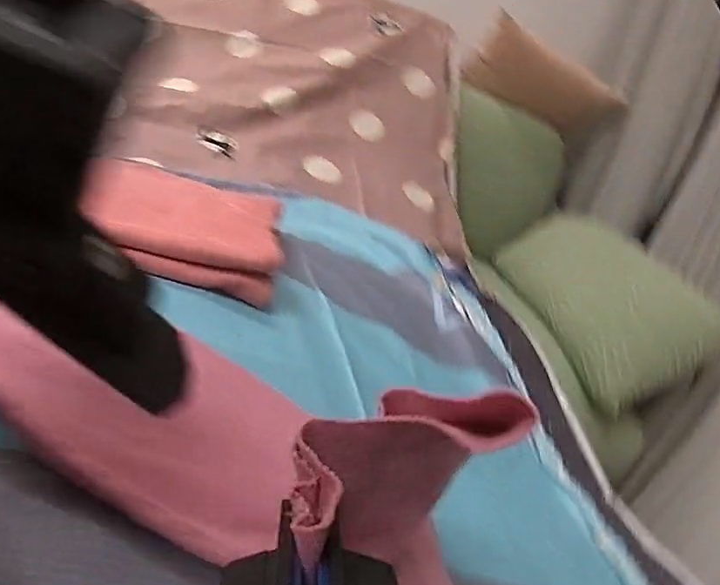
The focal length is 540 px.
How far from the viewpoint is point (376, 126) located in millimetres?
1059

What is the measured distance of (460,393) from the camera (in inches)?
17.05

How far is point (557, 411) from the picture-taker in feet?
2.038

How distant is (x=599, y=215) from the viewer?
127.9cm

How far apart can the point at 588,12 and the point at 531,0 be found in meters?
0.205

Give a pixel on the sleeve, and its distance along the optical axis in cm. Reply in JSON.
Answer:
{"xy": [173, 435], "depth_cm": 18.5}

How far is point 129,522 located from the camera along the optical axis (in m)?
0.147

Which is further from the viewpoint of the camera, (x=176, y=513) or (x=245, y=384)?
(x=245, y=384)

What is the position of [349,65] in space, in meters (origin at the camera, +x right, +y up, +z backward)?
(-0.012, 0.482, -1.060)

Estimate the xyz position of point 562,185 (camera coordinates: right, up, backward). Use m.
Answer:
(0.538, 0.295, -1.334)

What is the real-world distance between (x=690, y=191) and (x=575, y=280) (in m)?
0.382

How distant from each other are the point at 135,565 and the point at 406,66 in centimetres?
116.1

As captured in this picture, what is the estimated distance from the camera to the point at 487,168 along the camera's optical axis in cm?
118.8

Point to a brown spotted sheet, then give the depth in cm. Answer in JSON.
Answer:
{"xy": [286, 78], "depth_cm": 99.8}

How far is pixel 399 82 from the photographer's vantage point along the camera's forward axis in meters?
1.105

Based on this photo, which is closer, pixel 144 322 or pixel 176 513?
pixel 144 322

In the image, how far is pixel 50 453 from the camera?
14.9 centimetres

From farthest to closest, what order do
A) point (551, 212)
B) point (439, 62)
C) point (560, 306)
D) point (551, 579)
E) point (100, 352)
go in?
1. point (551, 212)
2. point (439, 62)
3. point (560, 306)
4. point (551, 579)
5. point (100, 352)

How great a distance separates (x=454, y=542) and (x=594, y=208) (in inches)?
48.80
